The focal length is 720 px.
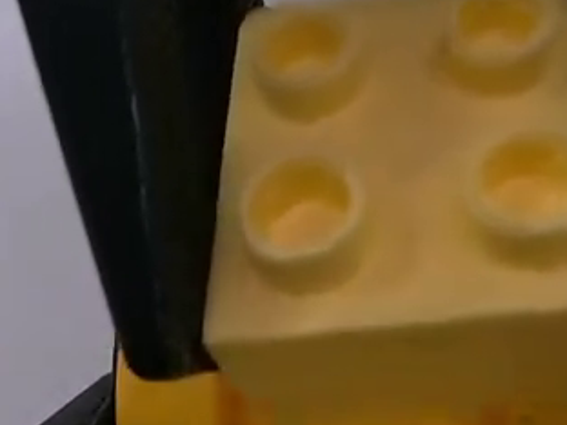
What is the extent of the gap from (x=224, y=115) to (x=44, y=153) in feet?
0.31

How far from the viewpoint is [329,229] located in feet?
0.19

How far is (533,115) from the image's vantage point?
5.8cm

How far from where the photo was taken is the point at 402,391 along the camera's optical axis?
6.2cm

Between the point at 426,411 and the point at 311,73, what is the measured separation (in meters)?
0.03

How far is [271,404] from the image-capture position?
66mm

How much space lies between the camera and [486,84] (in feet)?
0.20

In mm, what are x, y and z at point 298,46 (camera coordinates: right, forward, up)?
(2, 68, 16)

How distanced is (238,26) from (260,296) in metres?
0.03

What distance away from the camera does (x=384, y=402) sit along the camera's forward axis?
0.06 meters

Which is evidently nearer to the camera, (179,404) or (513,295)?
(513,295)

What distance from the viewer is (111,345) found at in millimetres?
122

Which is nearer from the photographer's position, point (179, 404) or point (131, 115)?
point (131, 115)

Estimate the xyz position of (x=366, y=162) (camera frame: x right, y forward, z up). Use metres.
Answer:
(0.007, 0.061, 0.004)

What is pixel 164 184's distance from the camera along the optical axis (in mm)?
53

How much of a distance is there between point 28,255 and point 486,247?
0.333ft

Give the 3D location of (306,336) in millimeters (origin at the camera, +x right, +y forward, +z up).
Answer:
(2, 55, -9)

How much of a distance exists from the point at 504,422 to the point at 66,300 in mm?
82

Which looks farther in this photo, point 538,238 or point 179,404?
point 179,404

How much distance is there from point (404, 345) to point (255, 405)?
1.7 cm

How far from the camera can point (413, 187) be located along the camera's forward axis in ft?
0.19
